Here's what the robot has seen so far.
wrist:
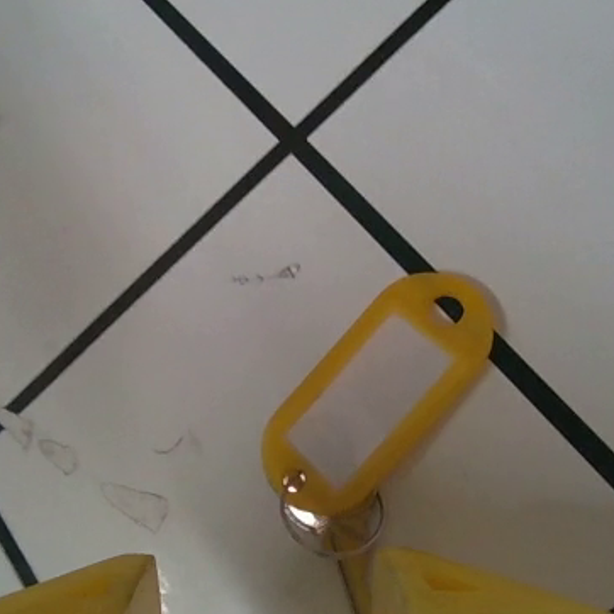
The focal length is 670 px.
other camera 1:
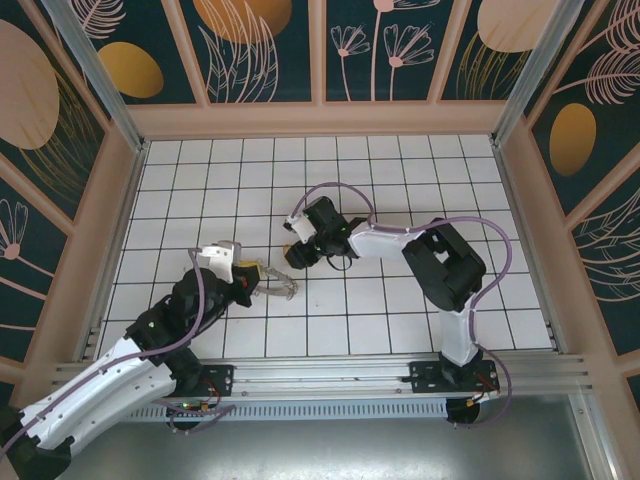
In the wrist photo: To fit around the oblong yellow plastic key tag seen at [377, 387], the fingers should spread 2.2 centimetres.
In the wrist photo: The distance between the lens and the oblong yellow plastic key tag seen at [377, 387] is 12.0 centimetres.
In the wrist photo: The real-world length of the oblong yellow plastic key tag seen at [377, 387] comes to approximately 4.7 centimetres.
